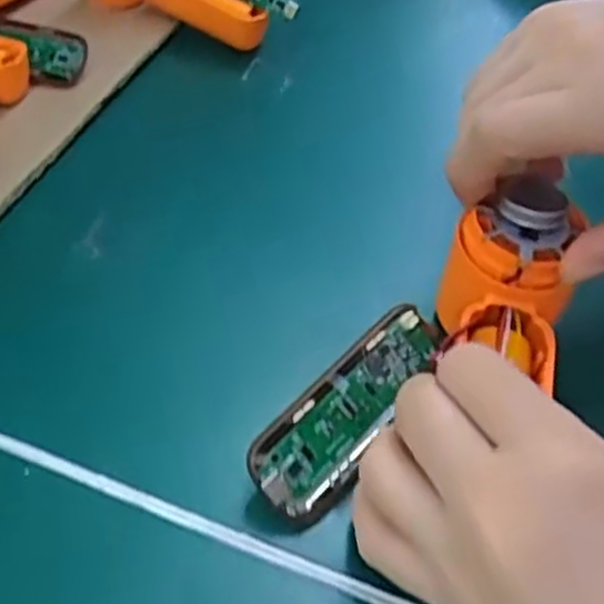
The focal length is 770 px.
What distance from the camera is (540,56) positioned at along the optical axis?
10.02 inches

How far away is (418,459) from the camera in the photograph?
8.50 inches

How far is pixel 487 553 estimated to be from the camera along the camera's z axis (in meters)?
0.19

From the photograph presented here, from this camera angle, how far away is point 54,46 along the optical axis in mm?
393

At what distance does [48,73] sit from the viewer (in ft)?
1.29

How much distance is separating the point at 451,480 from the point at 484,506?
14 mm

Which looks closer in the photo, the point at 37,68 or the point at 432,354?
the point at 432,354

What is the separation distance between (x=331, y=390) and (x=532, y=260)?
0.257 feet

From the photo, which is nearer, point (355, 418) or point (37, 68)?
point (355, 418)

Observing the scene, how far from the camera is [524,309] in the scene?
272 mm

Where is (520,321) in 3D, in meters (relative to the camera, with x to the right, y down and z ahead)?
(0.073, 0.005, 0.275)

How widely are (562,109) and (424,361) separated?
9.6 centimetres

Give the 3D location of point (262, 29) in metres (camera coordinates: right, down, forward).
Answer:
(-0.023, -0.158, 0.433)

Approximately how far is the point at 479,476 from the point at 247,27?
0.31 meters

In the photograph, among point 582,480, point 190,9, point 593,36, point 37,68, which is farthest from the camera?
point 190,9

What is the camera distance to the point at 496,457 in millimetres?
193

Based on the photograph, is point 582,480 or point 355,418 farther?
point 355,418

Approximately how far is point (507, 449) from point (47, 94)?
0.993 feet

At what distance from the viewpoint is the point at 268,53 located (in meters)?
0.44

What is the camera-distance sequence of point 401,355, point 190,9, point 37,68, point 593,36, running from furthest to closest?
1. point 190,9
2. point 37,68
3. point 401,355
4. point 593,36

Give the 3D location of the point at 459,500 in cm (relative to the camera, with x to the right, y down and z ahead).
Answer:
(3.7, 4.7, 19.8)

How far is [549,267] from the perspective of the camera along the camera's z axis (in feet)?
0.86

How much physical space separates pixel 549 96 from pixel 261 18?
0.762ft
